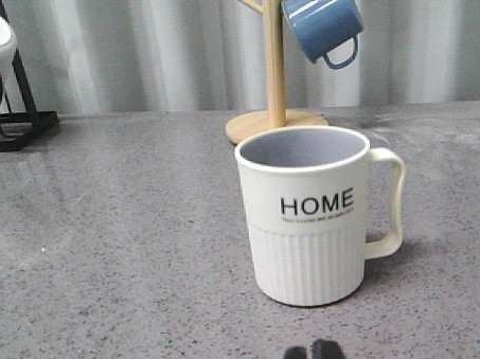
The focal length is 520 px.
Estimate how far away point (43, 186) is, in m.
0.538
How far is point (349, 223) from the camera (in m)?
0.314
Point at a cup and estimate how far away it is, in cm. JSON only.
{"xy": [304, 175], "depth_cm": 28.5}
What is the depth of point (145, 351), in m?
0.307
